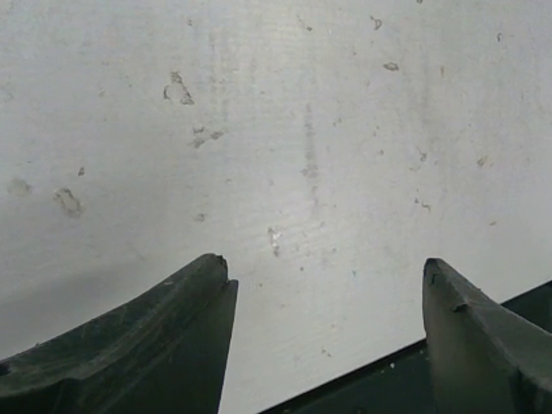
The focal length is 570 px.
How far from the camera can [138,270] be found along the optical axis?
0.752 feet

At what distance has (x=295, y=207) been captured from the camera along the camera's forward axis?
26.9 cm

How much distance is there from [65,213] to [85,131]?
0.03m

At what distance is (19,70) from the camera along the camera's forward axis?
201mm

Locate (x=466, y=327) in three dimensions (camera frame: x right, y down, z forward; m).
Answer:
(0.032, 0.020, 0.092)

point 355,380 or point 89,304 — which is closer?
point 89,304

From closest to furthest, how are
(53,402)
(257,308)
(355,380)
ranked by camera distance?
(53,402) → (257,308) → (355,380)

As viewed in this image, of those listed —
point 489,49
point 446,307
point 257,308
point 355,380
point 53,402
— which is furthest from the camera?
point 489,49

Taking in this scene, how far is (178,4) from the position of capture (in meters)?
0.23

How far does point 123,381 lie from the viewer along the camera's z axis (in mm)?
83

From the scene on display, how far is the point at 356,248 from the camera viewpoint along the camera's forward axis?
29.3 cm

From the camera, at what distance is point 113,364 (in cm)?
8.2

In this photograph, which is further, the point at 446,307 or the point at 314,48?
the point at 314,48

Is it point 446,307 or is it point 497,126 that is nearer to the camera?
point 446,307

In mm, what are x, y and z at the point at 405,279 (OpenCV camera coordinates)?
(73, 41, 316)

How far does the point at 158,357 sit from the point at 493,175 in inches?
12.15

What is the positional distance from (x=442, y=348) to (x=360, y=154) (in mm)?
186

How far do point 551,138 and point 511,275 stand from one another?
4.17 inches

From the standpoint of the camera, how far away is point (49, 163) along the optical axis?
208 mm

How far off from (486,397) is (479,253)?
0.29 m

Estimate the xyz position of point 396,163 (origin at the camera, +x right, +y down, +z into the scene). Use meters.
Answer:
(0.066, -0.024, 0.304)

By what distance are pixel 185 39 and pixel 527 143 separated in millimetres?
254

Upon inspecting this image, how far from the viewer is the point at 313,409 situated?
0.28 meters
